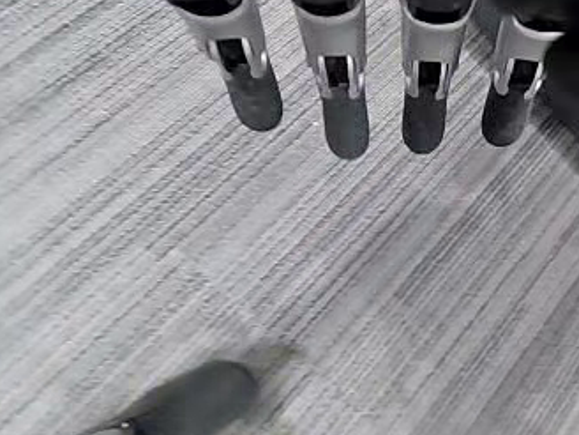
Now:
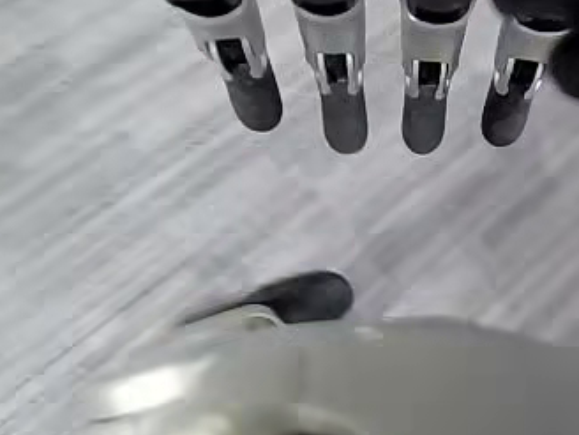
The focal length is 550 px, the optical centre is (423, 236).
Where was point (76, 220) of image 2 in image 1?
out of view
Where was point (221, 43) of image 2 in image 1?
on the gripper
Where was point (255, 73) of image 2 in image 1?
on the gripper
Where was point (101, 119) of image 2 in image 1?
out of view
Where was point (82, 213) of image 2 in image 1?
out of view
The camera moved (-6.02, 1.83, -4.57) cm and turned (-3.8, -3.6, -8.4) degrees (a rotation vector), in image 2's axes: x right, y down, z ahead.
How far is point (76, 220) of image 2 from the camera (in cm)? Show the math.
In image 1: out of view, so can't triangulate
Depth ≈ 51.4 cm
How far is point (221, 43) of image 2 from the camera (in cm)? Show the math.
In image 1: it moves with the camera, so can't triangulate
Depth ≈ 13.2 cm
